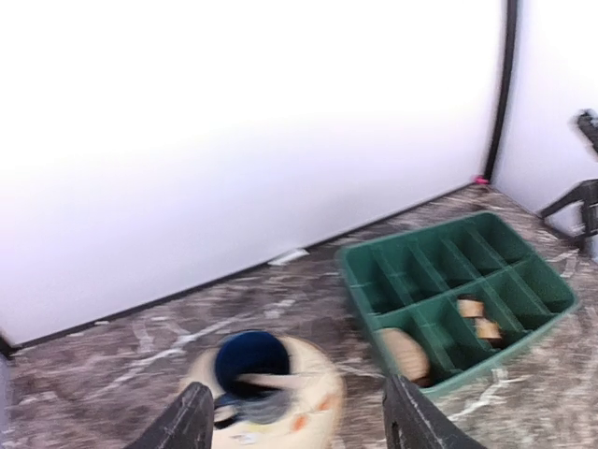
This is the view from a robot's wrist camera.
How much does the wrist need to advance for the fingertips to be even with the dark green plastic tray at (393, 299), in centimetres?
About 28.5 cm along the axis.
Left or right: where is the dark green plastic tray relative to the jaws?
I'm going with right.
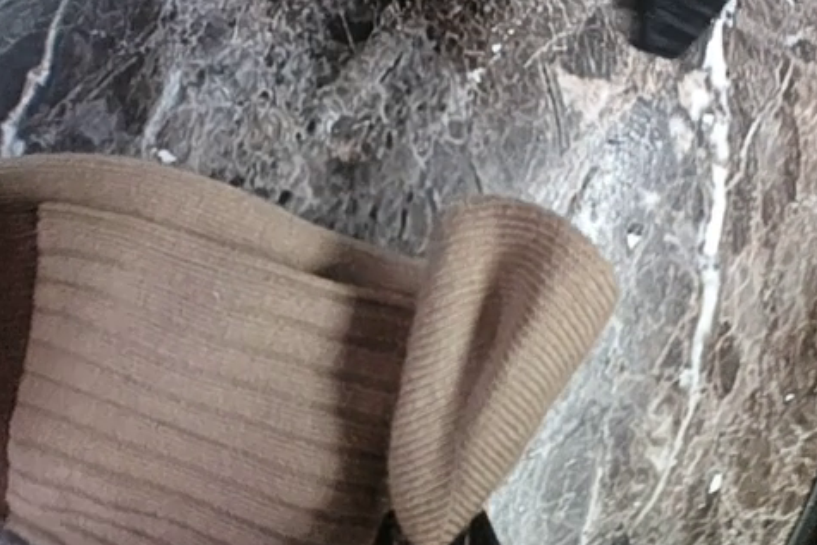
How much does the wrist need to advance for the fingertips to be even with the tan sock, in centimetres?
About 2.6 cm along the axis.
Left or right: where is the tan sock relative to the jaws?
I'm going with left.
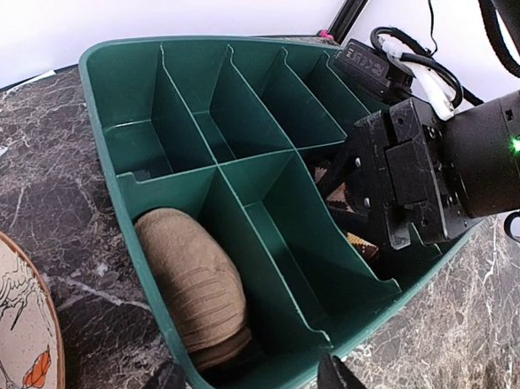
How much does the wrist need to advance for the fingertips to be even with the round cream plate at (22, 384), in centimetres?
About 0.7 cm along the axis.
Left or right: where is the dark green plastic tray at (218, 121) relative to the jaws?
I'm going with left.
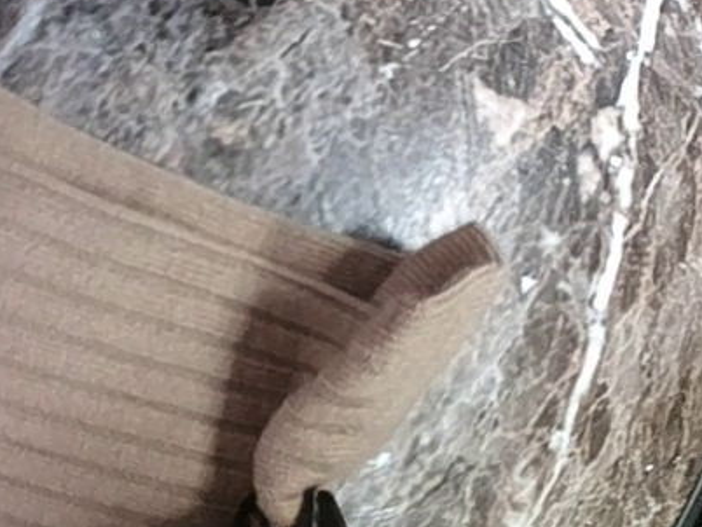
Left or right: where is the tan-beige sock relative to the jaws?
I'm going with left.
